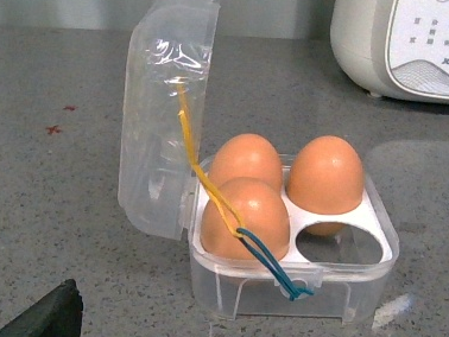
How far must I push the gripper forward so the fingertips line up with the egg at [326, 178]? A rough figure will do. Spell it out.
fourteen centimetres
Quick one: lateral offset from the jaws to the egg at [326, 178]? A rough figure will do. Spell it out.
right by four centimetres
